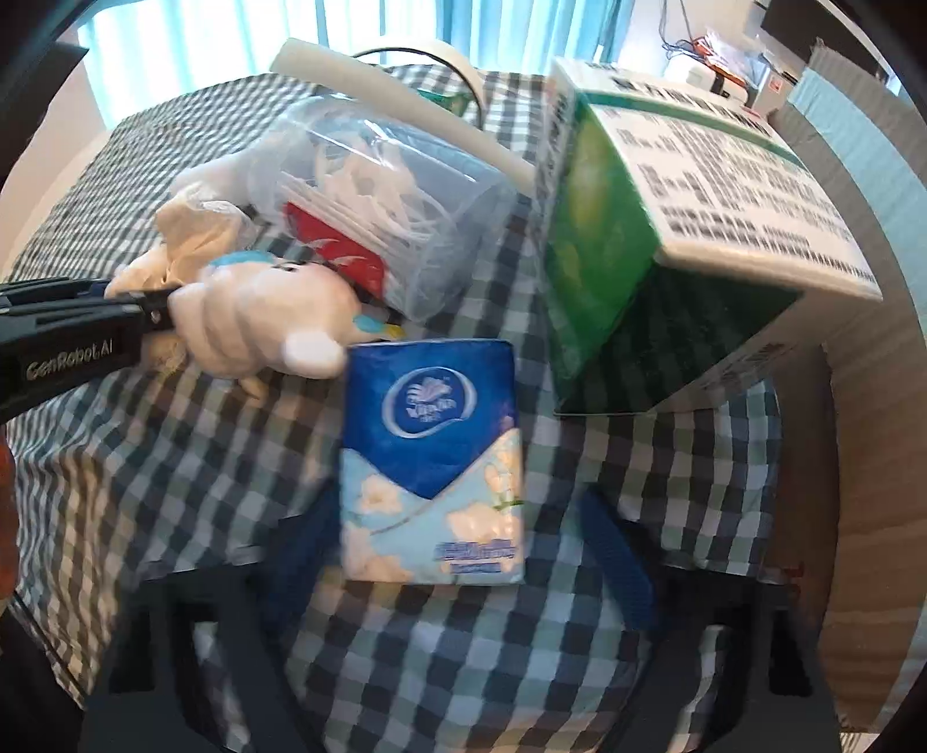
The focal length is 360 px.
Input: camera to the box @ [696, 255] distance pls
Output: Around 4.1cm
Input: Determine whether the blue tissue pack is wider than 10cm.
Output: No
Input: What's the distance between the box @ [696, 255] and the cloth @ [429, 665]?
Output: Around 12.1cm
